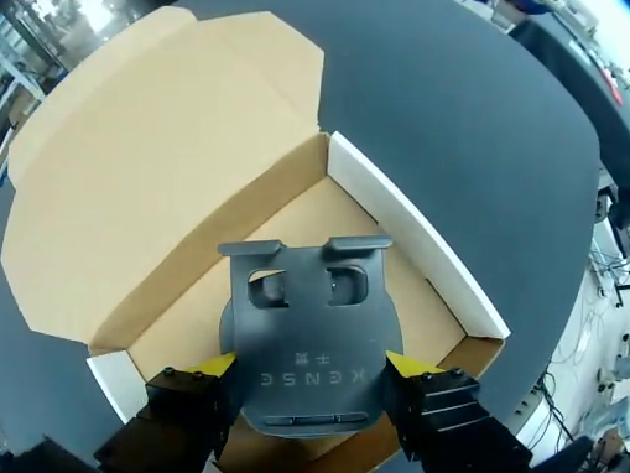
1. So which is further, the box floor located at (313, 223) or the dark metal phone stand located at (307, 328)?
The box floor, I'd say.
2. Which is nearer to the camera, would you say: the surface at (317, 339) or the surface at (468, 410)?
Should be the surface at (468, 410).
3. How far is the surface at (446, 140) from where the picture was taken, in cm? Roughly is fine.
It's about 18 cm away.
